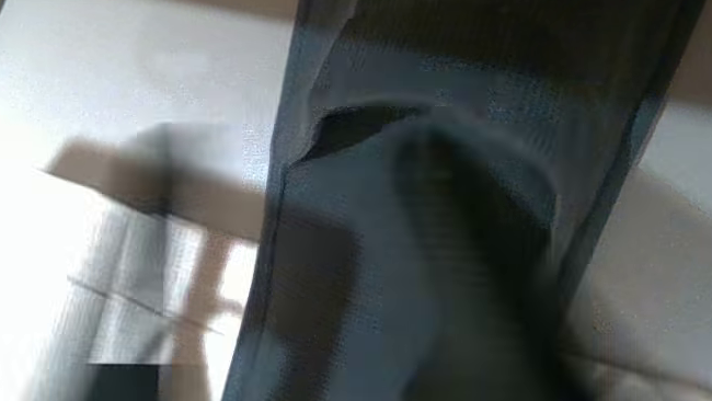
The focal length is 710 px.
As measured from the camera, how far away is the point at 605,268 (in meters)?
0.198

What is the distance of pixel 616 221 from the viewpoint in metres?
0.197

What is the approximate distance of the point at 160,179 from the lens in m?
0.226

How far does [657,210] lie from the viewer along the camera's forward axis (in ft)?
0.639

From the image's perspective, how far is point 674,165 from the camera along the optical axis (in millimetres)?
193
